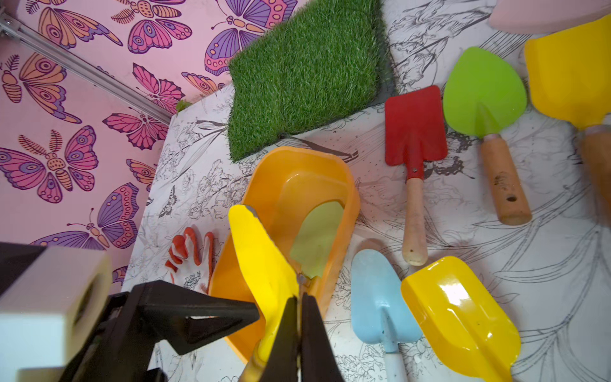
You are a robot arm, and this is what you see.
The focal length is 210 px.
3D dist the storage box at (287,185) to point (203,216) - 0.230 m.
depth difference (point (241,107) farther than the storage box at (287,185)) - 0.113 m.
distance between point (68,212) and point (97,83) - 0.355 m.
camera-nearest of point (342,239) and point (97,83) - Point (342,239).
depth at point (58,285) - 0.073 m.
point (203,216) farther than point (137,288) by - 0.329 m.
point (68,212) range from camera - 0.559 m.
